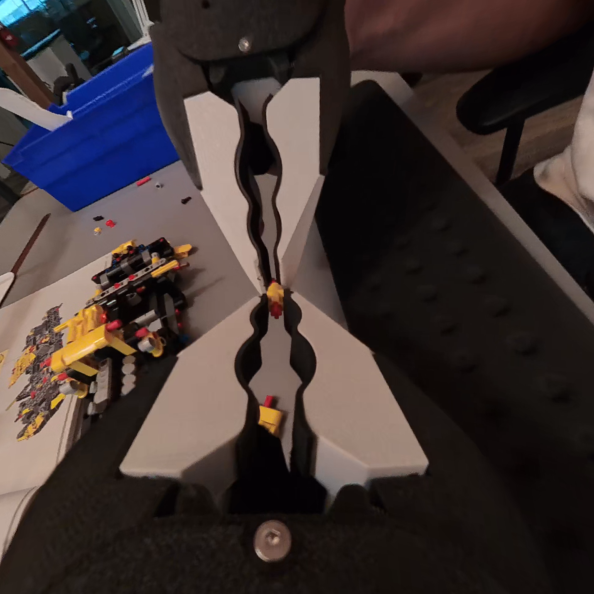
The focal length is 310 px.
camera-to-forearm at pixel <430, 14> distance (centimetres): 25.0
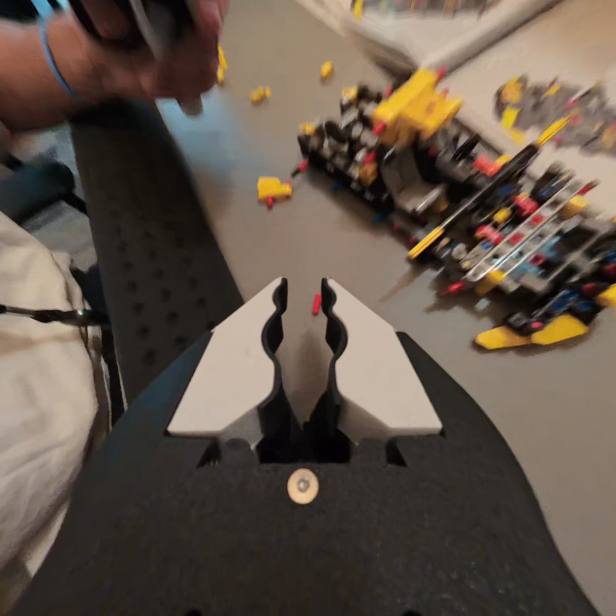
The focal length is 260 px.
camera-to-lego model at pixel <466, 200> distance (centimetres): 15.1
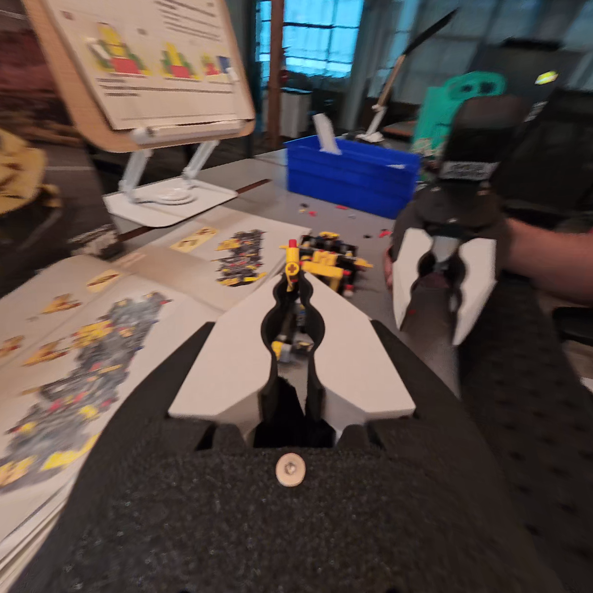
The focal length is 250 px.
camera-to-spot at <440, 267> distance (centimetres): 26.7
